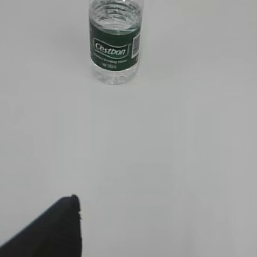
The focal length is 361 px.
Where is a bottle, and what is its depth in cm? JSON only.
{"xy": [114, 29], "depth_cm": 39.9}
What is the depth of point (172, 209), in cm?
37.6
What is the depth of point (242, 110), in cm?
47.8
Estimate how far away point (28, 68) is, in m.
0.45
